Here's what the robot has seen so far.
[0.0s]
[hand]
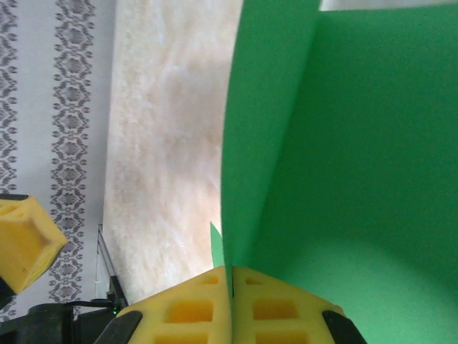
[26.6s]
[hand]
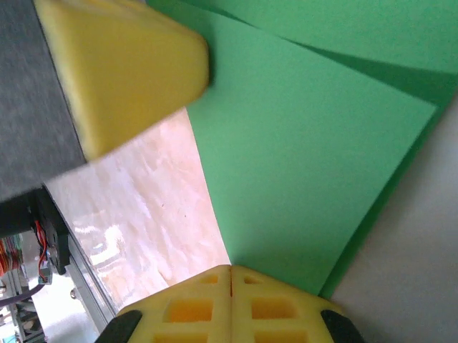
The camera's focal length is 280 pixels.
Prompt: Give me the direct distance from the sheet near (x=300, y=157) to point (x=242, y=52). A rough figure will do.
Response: 32 mm

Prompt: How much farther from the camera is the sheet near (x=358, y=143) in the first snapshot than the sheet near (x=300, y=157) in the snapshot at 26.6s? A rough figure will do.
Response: 45 mm

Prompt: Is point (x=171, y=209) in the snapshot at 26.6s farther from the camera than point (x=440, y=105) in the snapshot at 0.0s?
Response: yes

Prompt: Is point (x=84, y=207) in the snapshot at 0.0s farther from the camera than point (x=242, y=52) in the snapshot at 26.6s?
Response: yes

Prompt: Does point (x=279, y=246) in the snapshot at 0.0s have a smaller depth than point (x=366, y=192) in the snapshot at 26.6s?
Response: no

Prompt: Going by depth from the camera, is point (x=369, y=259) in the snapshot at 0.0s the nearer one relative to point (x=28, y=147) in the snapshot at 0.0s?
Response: yes

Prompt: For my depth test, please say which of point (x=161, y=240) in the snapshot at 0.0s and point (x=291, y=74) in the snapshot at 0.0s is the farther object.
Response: point (x=161, y=240) in the snapshot at 0.0s

